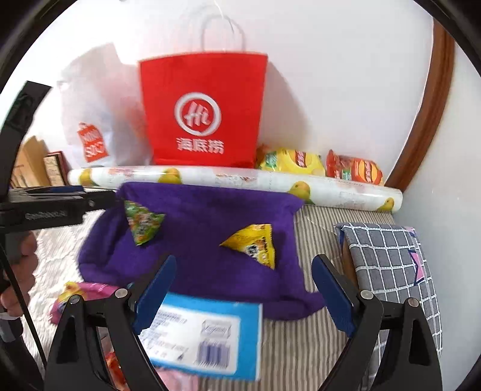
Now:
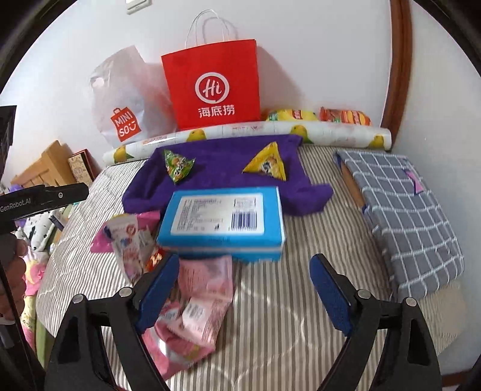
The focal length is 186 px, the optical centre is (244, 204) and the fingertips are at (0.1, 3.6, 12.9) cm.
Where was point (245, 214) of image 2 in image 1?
[216, 347]
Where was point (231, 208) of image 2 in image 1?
[199, 335]
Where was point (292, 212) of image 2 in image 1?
[275, 317]
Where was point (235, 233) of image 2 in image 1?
[202, 368]
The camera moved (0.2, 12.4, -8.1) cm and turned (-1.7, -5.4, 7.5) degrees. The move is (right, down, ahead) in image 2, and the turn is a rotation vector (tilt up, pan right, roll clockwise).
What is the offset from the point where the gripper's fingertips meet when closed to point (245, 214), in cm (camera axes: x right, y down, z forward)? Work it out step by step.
Match in image 1: (216, 347)
Lens distortion: too large to triangulate
Depth by eye ≈ 22.5 cm
Right of the camera = (x - centre x) · depth / focal length = (245 - 244) · 22.5 / 186 = 0.1 cm
Down from the camera = (y - centre y) · depth / focal length = (214 - 204) · 22.5 / 186 = 1.2 cm
From the fingertips = (right, down, depth) - fingertips = (0.1, 1.2, 22.5) - (0.1, 3.6, 12.9) = (0.0, -2.4, 9.6) cm
Is that point where the fingertips would close? no
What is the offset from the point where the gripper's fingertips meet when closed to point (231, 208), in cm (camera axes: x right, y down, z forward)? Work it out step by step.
Match in image 1: (199, 335)
Lens distortion: too large to triangulate
Depth by eye ≈ 23.3 cm
Right of the camera = (x - centre x) · depth / focal length = (231 - 244) · 23.3 / 186 = -1.6 cm
Down from the camera = (y - centre y) · depth / focal length = (208 - 204) · 23.3 / 186 = 0.5 cm
From the fingertips = (right, down, depth) - fingertips = (-1.6, 0.5, 23.3) - (0.1, 3.6, 12.9) = (-1.7, -3.1, 10.4) cm
Is that point where the fingertips would close? no
